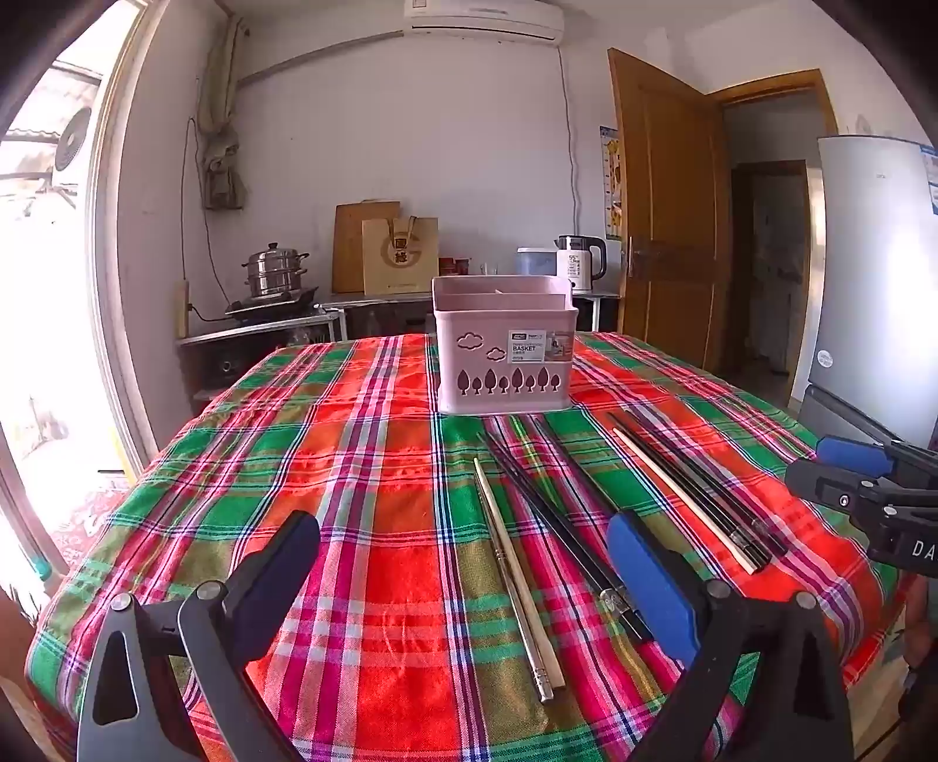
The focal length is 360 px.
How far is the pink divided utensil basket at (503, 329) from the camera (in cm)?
37.3
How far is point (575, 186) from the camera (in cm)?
155.4
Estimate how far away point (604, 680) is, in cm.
12.0
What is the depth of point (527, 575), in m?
0.19
